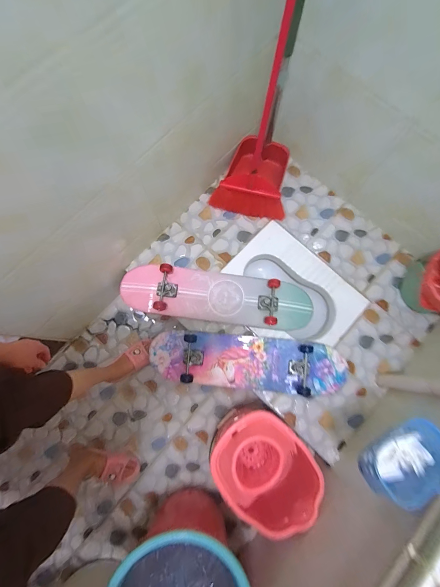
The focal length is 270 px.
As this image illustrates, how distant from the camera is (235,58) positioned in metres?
0.904

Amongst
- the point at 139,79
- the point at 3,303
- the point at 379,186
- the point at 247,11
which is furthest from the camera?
the point at 379,186

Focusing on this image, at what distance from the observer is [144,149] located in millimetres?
736

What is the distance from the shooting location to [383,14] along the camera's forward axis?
0.667 meters

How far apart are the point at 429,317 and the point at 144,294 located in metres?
1.126

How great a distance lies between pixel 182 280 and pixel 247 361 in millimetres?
404

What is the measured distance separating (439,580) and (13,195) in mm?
1090

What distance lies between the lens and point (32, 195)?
599mm

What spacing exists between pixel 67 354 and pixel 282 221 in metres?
1.082

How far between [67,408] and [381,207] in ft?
4.993

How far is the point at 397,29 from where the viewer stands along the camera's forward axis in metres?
0.669

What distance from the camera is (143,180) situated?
0.823 m

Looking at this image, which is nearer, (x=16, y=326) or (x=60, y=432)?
(x=16, y=326)

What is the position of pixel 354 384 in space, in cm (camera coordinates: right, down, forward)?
(51.2, 34.5, 101.4)

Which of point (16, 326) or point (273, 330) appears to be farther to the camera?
point (273, 330)

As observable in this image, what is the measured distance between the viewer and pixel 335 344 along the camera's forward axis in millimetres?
1051

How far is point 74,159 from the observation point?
2.002 feet

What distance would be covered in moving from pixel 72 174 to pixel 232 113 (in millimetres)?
608

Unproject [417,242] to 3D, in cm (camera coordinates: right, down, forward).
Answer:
(79.4, -20.3, 107.8)

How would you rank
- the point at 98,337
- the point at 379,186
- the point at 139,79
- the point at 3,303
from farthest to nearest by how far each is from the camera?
the point at 98,337
the point at 379,186
the point at 3,303
the point at 139,79

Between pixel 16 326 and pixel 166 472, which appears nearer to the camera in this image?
pixel 16 326

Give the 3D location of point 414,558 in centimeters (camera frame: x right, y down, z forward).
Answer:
(38.4, 52.3, 52.4)

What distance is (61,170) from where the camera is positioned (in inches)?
23.86
